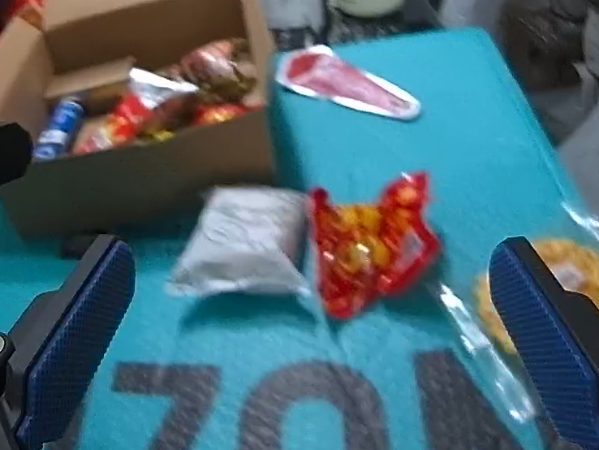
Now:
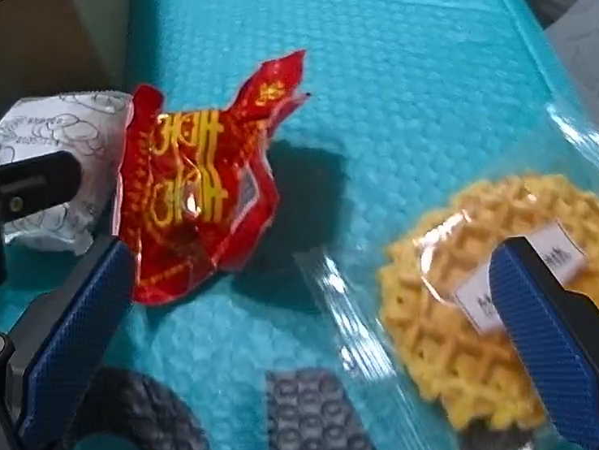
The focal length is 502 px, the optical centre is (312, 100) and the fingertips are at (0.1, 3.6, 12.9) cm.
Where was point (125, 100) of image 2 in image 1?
[300, 196]
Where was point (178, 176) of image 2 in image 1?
[358, 243]
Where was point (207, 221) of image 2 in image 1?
[381, 267]
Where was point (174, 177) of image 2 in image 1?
[356, 243]
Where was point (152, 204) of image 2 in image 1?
[341, 259]
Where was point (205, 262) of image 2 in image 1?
[374, 290]
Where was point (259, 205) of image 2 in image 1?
[425, 254]
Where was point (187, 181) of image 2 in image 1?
[364, 245]
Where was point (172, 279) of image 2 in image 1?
[351, 300]
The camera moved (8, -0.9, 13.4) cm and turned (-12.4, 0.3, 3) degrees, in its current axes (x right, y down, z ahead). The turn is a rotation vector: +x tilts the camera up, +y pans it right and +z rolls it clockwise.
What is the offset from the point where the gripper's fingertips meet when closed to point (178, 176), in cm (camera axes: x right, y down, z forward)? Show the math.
Match in image 1: (358, 243)
Lens distortion: small
With the camera's turn undone = (358, 243) rotated by (12.4, -0.3, -3) degrees = (358, 128)
Parallax in x = 358 − 178 = 180 px
Pixels from centre = 358 − 312 = 46 px
Depth = (focal length × move right − pixels from centre × move ahead) ÷ parallax = (502 × 8 − 46 × 13.4) ÷ 180 = (4016 − 616.4) ÷ 180 = 3399.6 ÷ 180 = 18.9 cm
Right of the camera ≈ -5.2 cm
Down from the camera ≈ 3.0 cm
Offset = (right, down, depth) − fingertips = (-5.2, 3.0, 18.9) − (0.1, 3.6, 12.9) = (-5.3, -0.6, 6.0) cm
Would closing now pinch that exact spot? no
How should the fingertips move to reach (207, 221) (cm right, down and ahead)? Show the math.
Match in image 1: (381, 267)
Lens distortion: small
With the camera's turn undone = (381, 267) rotated by (12.4, -0.3, -3) degrees = (381, 149)
Parallax in x = 381 − 207 = 174 px
Pixels from centre = 381 − 312 = 69 px
Depth = (focal length × move right − pixels from centre × move ahead) ÷ parallax = (502 × 8 − 69 × 13.4) ÷ 174 = (4016 − 924.6) ÷ 174 = 3091.4 ÷ 174 = 17.8 cm
Right of the camera ≈ -3.9 cm
Down from the camera ≈ 4.4 cm
Offset = (right, down, depth) − fingertips = (-3.9, 4.4, 17.8) − (0.1, 3.6, 12.9) = (-4.0, 0.8, 4.9) cm
Would closing now pinch that exact spot? no
